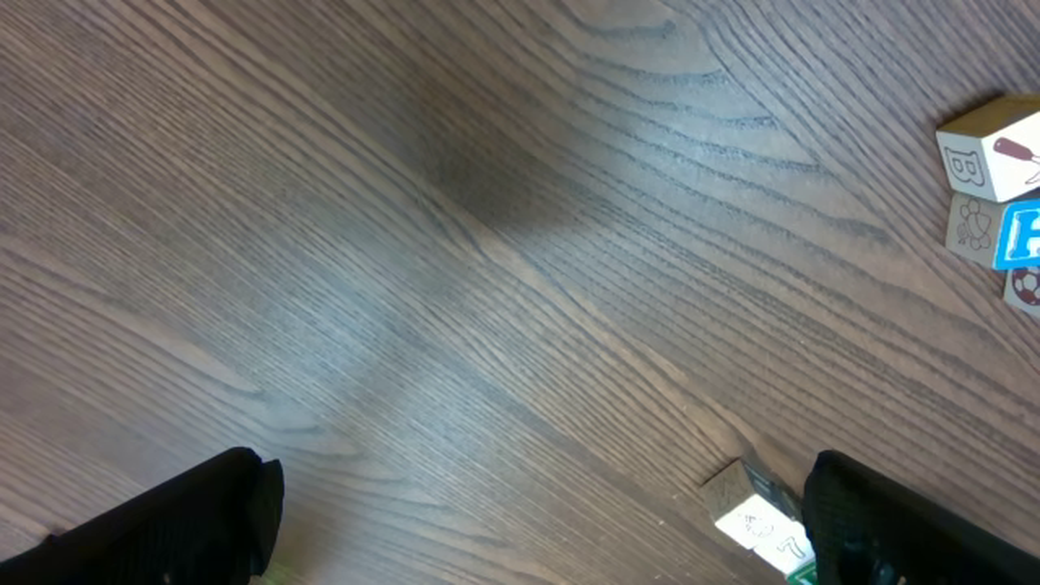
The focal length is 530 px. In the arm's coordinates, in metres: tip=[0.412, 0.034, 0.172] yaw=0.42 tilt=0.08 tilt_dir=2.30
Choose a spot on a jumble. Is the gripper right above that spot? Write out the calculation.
Jumble: at (992, 163)
Going straight down, the gripper lands at: (529, 227)
Error right in the image ≈ 0.185 m
Error up in the image ≈ 0.038 m
Image right, in the arm's axes = (cos(yaw), sin(yaw)) = (cos(0.42), sin(0.42)) = (0.913, 0.408)
Image up, in the arm's axes = (-sin(yaw), cos(yaw)) = (-0.408, 0.913)
Move = error right · image right + error up · image up = 0.185 · (0.913, 0.408) + 0.038 · (-0.408, 0.913) = (0.153, 0.110) m
Goal = tip + move = (0.412, 0.034) + (0.153, 0.110) = (0.565, 0.144) m
Length of the move = √(0.153² + 0.110²) = 0.188 m
Lined up (within 0.02 m)? 0.188 ≥ 0.02, so no
